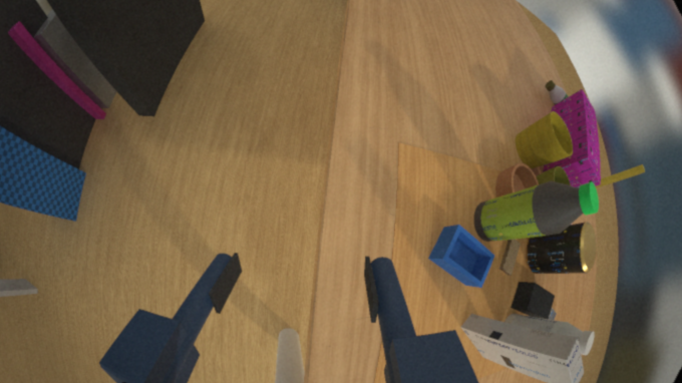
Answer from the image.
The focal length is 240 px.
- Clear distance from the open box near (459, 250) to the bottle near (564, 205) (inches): 0.9
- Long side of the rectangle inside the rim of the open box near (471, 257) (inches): 2.4
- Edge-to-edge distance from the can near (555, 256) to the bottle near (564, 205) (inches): 3.0
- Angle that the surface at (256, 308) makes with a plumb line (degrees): 90
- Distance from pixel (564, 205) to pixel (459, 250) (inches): 5.5
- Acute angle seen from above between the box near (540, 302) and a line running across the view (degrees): 27
